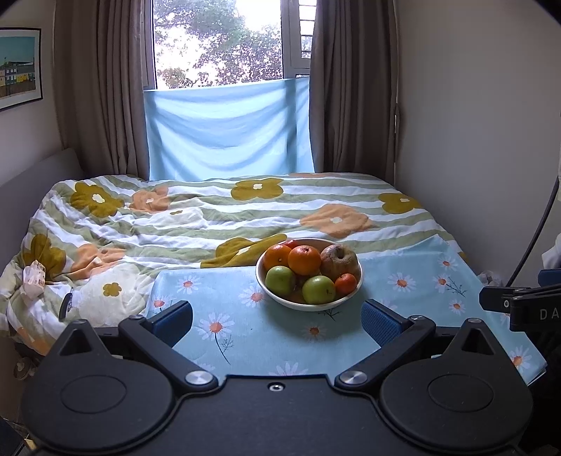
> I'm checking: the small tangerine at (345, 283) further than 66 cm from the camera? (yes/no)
no
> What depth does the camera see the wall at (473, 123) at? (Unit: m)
about 0.790 m
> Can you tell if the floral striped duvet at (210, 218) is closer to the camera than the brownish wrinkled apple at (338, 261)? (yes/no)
no
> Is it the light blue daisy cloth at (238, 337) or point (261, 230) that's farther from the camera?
point (261, 230)
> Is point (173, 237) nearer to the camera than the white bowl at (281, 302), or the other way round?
the white bowl at (281, 302)
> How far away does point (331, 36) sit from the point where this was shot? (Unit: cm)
about 116.9 cm
